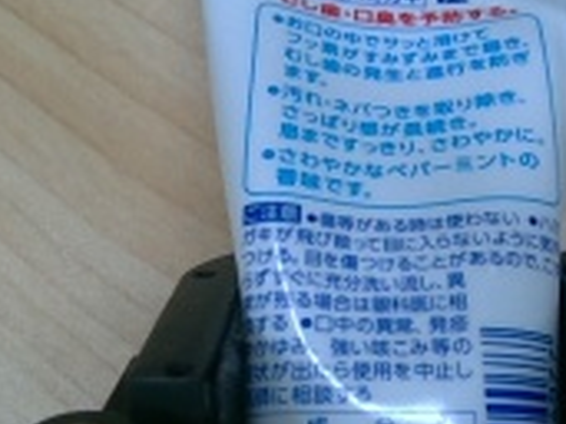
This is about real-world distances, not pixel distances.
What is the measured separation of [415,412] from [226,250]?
48mm

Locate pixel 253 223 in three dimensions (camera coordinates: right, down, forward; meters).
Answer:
(-0.003, 0.001, 0.083)

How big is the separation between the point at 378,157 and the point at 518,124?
17mm

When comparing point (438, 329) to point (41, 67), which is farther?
point (41, 67)

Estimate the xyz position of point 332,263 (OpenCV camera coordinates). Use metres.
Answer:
(0.006, 0.006, 0.080)

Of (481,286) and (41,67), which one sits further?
(41,67)

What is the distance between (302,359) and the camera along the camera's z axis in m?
0.078

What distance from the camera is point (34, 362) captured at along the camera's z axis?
11.3 centimetres

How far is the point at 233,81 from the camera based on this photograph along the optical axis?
0.087 m

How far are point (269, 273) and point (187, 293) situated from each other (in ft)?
0.034

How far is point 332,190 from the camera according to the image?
0.272ft

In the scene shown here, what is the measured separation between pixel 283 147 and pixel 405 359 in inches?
1.10

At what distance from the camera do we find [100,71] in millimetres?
121

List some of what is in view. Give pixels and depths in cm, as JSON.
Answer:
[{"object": "tube", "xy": [395, 273], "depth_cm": 8.0}]

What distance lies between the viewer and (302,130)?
0.085 metres

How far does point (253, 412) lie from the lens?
78 millimetres

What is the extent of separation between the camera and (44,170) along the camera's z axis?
11.9cm

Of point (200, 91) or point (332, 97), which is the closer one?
point (332, 97)
